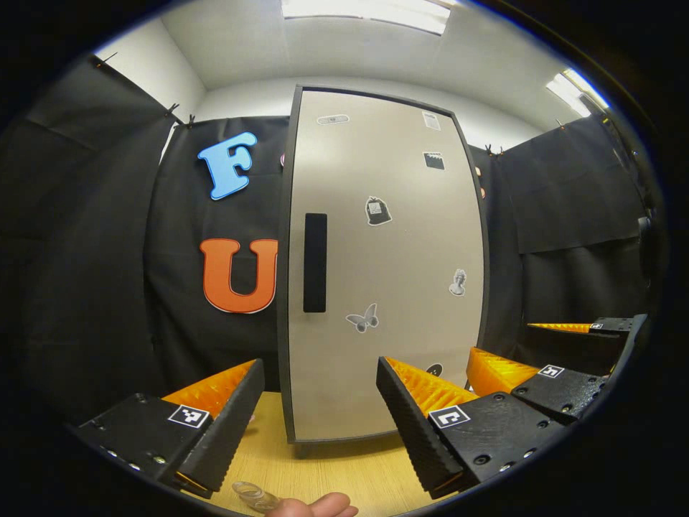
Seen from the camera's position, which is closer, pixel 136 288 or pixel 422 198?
pixel 422 198

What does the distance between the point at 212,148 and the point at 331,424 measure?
1176 millimetres

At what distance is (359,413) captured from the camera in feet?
1.010

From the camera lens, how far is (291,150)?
12.92 inches

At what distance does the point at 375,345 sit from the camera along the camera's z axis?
1.058 ft

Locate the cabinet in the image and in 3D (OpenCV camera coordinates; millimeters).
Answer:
(387, 273), at (64, 25, 337)

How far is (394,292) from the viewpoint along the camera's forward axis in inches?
13.24

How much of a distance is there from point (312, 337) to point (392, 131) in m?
0.434

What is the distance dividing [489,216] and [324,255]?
3.512 ft

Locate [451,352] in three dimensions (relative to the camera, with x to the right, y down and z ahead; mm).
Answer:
(196, 189, 349)

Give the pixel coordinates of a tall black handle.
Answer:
(315, 262)

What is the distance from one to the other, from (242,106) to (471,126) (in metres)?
1.411

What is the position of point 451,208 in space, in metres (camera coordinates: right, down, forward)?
(0.197, -0.103, 0.378)

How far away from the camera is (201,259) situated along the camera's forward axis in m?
0.708

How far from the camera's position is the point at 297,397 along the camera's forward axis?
29.0cm

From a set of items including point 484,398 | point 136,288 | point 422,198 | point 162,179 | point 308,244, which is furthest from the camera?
point 162,179

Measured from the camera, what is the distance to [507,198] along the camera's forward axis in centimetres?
97.0

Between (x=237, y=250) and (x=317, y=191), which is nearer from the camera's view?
(x=317, y=191)

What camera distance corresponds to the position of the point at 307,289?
0.309 meters
